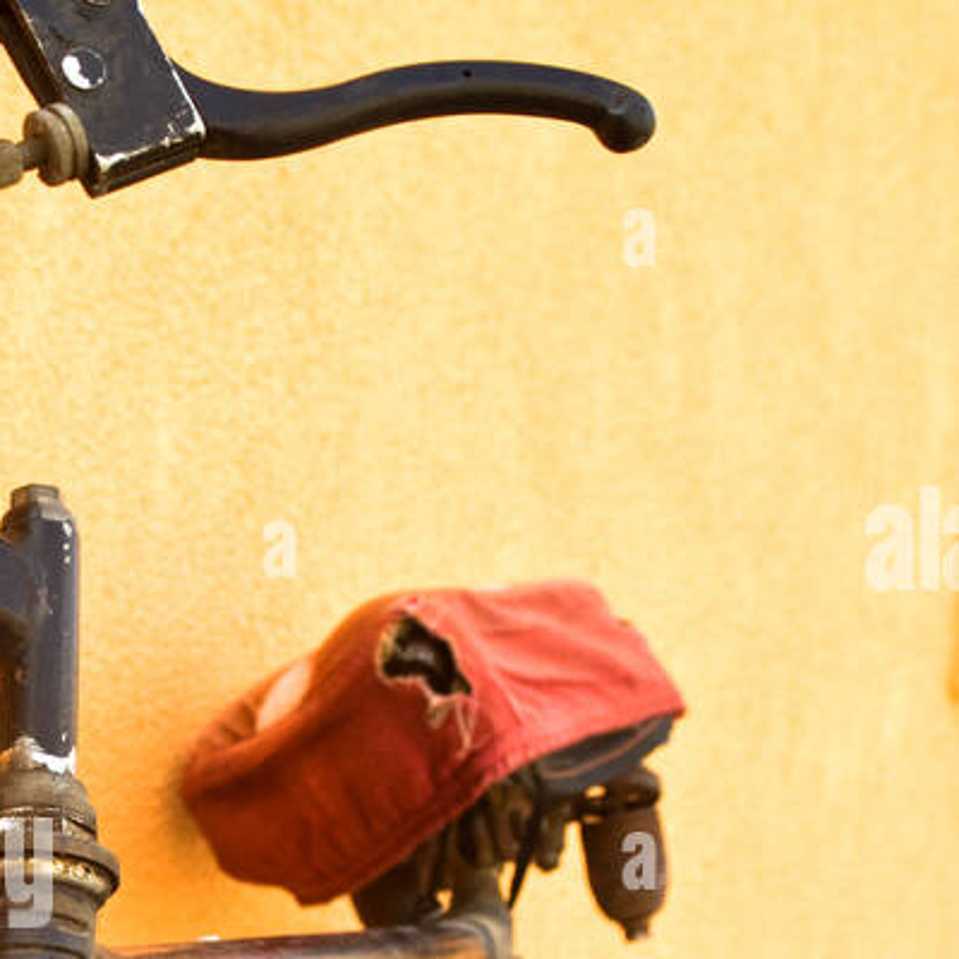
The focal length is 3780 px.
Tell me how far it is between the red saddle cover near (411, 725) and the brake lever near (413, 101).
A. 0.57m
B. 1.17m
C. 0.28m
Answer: A
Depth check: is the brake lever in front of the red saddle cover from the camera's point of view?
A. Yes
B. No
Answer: A
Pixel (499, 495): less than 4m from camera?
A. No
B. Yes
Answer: B
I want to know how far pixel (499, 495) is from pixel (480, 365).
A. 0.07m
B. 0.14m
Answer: A
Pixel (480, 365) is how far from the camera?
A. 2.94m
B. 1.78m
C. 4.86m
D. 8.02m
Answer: B
